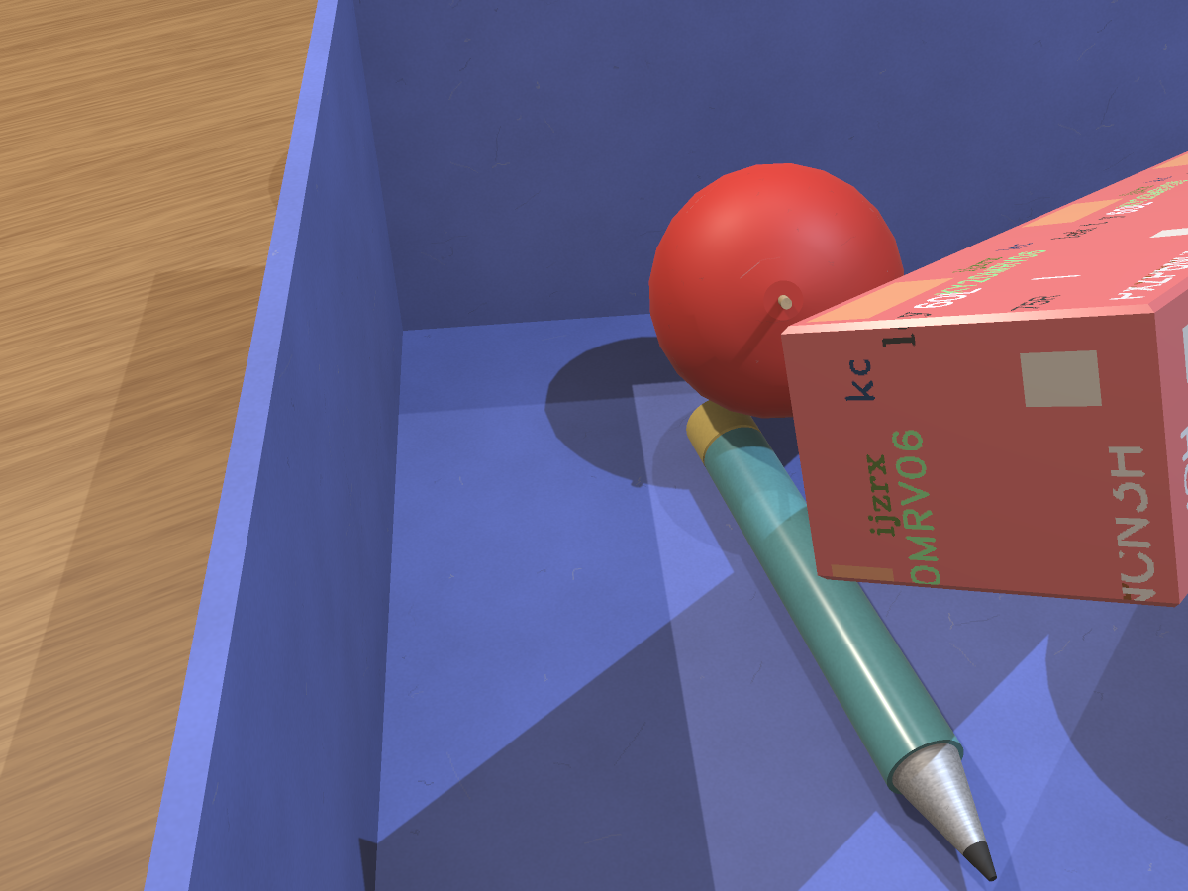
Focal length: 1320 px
[request] How far off is the spot at pixel (731, 466) from whoever took this picture?
[reply] 13.1 inches
[request] How far off is the spot at pixel (133, 681) from whoever took this picture?
[reply] 12.3 inches
[request] How far off is the marker seen at (842, 633) from whoever took this picture?
[reply] 11.3 inches
[request] How far off is the spot at pixel (812, 255) from whoever took this picture?
[reply] 12.0 inches
[request] How far off is the spot at pixel (1031, 497) from whoever took this picture?
[reply] 5.8 inches
[request] How far off is the spot at pixel (1079, 194) from whoever took this picture?
[reply] 15.5 inches
[request] depth from camera for the spot at pixel (181, 329)
[reply] 16.5 inches
[request] How far from the marker seen at (842, 633) is the spot at pixel (133, 681)?
[reply] 6.5 inches
